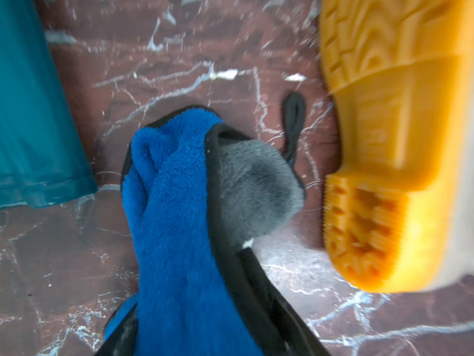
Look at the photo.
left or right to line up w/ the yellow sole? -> Should be right.
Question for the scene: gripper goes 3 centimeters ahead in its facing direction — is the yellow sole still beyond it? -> yes
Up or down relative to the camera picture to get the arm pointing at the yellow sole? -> It has to go up to point at the yellow sole.
